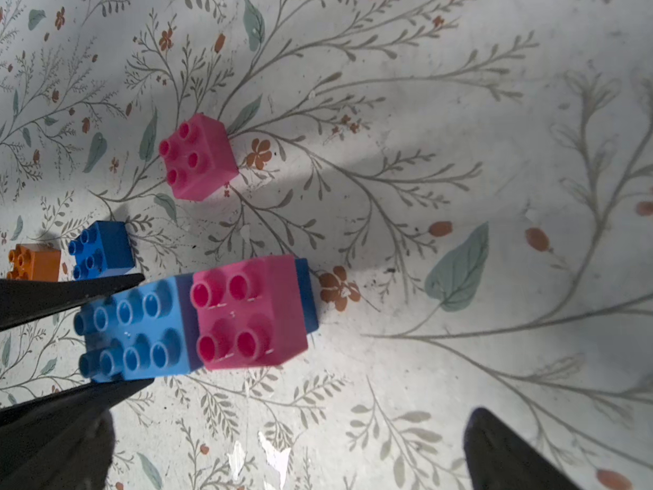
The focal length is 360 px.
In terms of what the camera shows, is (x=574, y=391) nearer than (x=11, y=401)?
Yes

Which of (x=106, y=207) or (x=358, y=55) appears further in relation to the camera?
(x=106, y=207)

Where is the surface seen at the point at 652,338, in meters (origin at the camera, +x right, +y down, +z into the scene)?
(0.097, 0.026, 0.118)

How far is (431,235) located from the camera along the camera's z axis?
0.145 metres

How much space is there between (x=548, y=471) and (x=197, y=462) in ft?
0.603

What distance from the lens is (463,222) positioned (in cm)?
14.0

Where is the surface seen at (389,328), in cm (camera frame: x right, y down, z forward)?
(2.5, 3.2, 15.2)

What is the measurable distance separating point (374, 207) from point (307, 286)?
0.045 meters

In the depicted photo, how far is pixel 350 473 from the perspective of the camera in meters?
0.161

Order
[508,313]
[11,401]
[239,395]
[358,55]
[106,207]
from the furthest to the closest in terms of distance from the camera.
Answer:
[11,401] > [106,207] > [239,395] > [358,55] > [508,313]

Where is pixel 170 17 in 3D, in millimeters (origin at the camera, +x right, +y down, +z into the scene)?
(-98, -134, 208)

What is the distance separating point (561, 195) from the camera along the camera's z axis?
0.127 metres

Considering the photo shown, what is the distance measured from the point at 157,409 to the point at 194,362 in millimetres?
122

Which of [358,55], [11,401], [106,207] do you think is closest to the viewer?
[358,55]

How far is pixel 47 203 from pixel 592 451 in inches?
14.20

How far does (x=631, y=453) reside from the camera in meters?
0.121

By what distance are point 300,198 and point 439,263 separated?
6.8cm

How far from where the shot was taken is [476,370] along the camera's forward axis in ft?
0.456

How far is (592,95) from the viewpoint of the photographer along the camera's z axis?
0.402 feet

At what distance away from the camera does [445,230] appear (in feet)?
0.468

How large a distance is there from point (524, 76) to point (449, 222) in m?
0.054

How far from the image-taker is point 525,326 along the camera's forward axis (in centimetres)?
13.2

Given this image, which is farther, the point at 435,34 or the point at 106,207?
the point at 106,207
